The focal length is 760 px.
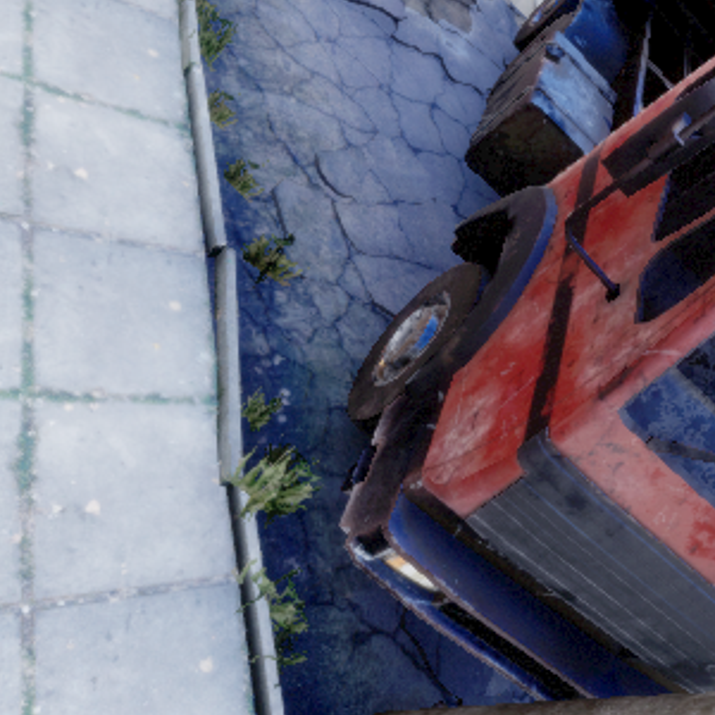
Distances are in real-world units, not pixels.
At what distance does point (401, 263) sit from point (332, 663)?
9.95 feet

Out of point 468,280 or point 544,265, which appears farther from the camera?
point 468,280

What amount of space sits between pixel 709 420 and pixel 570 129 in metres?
3.61

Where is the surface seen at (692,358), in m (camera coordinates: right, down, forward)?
(1.59, 0.01, 3.40)

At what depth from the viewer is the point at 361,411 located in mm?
4769

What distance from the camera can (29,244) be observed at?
450cm

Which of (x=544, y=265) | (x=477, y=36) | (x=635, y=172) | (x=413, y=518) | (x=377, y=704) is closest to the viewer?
(x=635, y=172)

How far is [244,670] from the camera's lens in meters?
4.18

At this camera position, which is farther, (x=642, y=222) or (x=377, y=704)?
(x=377, y=704)

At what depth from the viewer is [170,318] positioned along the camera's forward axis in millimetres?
4785

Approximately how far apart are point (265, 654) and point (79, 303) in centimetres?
211

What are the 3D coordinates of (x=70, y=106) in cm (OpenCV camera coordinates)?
(-170, -156, 501)

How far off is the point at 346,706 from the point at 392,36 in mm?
5982

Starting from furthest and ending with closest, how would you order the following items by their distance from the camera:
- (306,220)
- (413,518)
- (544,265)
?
(306,220) > (544,265) > (413,518)

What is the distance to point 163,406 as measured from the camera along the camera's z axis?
4.53 metres

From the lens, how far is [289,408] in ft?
16.4

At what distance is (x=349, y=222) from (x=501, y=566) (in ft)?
10.7

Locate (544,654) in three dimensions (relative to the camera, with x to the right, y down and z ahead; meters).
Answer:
(0.87, 1.35, 3.49)

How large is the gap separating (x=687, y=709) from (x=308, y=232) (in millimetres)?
3977

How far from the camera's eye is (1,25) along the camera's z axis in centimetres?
497

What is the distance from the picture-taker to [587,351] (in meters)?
2.79

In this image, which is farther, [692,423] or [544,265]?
[544,265]

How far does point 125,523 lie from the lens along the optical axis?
416cm
